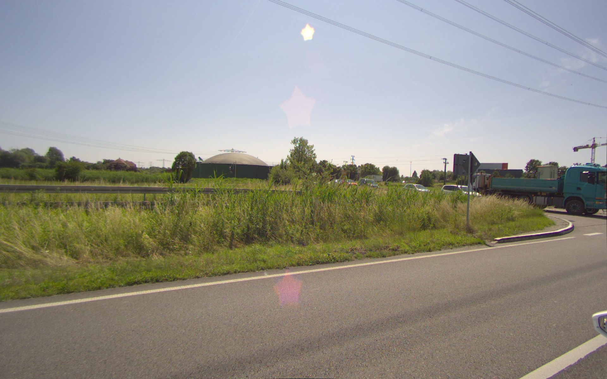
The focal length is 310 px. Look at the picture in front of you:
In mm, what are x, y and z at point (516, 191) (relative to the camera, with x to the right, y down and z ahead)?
(17629, 1, 26024)

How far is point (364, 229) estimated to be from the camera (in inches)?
397

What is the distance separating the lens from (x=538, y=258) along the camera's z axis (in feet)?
23.5

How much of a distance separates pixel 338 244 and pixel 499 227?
22.0 ft

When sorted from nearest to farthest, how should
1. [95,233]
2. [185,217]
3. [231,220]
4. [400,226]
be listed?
[95,233]
[185,217]
[231,220]
[400,226]

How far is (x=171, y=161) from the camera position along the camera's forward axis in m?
75.8

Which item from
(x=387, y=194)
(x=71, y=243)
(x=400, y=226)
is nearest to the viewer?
(x=71, y=243)

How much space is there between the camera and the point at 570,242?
9.69 m

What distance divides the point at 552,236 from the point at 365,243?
303 inches

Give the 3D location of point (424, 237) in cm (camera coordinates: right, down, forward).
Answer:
(336, 124, 879)

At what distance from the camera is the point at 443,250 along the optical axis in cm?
788

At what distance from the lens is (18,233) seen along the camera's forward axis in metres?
6.19

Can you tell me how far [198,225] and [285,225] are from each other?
2401 mm

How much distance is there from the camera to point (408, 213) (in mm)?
11454

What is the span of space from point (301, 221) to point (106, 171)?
7383 cm

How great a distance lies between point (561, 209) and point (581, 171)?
2.98m

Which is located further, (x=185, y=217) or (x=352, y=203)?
(x=352, y=203)

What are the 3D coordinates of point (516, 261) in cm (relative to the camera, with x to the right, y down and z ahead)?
(462, 148, 682)

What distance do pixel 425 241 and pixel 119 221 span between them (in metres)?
8.09

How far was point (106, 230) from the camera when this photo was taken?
7.00 meters

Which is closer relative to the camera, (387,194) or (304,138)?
(387,194)

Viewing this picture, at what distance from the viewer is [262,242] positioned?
8.32m

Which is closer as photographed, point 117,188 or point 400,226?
point 400,226
